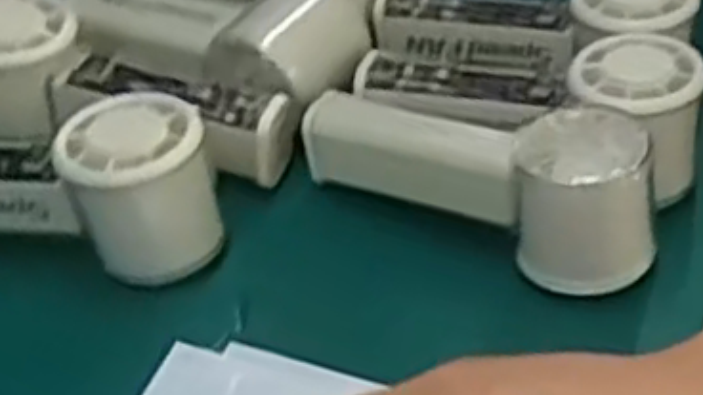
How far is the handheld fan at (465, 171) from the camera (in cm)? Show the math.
Endpoints: (308, 171), (652, 191)
True size ≈ 14.2 cm
Apparent size = √((652 - 308)² + (191 - 171)²) = 345 px
Focal length ≈ 1200 px
Distance from the camera = focal length × true size / apparent size = 1200 × 14.2 / 345 = 49.4 cm
